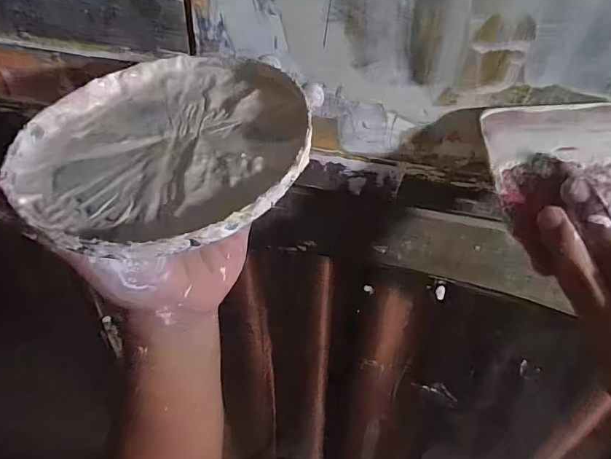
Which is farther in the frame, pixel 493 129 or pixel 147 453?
pixel 147 453

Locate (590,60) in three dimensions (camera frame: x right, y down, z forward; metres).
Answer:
(0.169, -0.101, 0.250)

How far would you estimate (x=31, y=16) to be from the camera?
1.111ft

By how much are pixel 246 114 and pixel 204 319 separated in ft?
0.428

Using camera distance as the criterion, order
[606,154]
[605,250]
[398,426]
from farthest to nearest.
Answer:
[398,426], [606,154], [605,250]

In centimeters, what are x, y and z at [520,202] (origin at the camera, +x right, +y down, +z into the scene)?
(13.1, -1.6, 25.7)

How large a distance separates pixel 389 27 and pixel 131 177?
0.182 metres

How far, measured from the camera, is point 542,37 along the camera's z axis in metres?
0.250

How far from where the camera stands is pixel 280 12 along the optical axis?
0.284 m

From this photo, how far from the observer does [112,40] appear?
334 mm

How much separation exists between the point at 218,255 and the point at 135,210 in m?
0.064

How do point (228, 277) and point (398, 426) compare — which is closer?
point (228, 277)

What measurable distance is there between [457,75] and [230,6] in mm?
159

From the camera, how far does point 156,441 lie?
0.300 metres

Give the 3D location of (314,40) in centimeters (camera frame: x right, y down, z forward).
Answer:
(0.6, -12.8, 28.8)

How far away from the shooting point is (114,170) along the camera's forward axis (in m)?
0.219

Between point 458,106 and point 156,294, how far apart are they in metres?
0.226

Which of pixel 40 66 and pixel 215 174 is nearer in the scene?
pixel 215 174

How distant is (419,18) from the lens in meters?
0.262

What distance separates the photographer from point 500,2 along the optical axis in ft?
0.810

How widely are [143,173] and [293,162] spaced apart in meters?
0.081

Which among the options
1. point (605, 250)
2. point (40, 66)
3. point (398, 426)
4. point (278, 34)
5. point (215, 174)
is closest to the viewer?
point (215, 174)

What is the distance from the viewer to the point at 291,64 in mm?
299
